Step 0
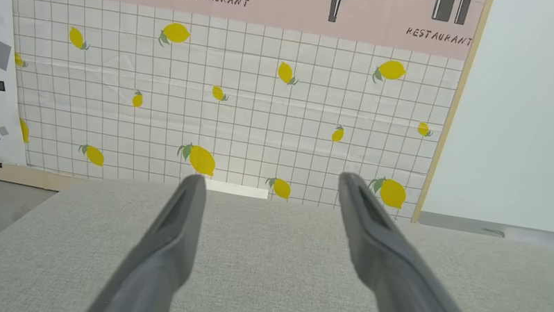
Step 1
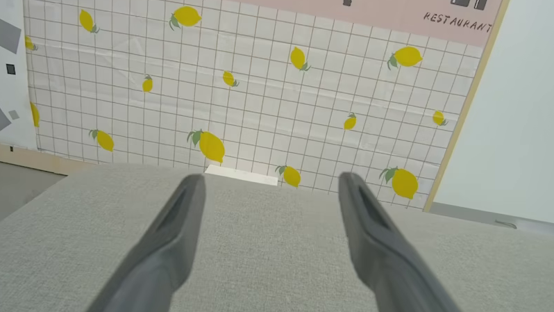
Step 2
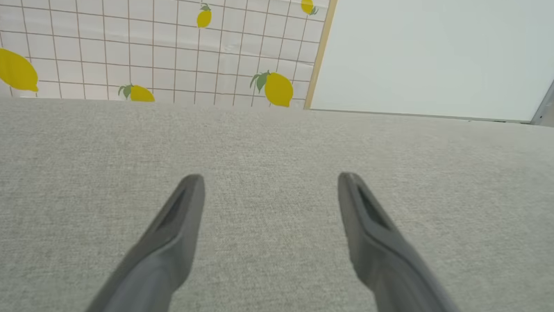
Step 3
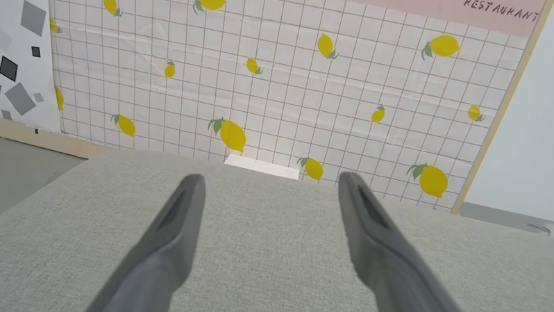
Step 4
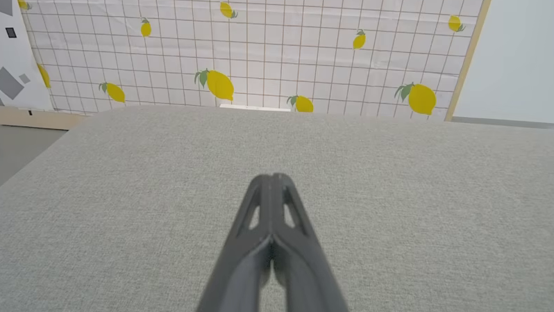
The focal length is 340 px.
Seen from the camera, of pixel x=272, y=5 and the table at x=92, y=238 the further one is pixel x=272, y=5.
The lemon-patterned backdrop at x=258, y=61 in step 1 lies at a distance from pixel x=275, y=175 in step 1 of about 0.344 m.
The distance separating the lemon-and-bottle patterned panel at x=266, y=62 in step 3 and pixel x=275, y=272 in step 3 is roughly 0.711 m.
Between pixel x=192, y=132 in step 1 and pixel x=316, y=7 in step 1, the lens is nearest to pixel x=316, y=7 in step 1.
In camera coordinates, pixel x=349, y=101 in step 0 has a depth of 0.978 m.
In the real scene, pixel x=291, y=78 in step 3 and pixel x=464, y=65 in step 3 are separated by 0.434 m, point to point.
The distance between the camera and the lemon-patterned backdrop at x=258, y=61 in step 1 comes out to 0.942 m.
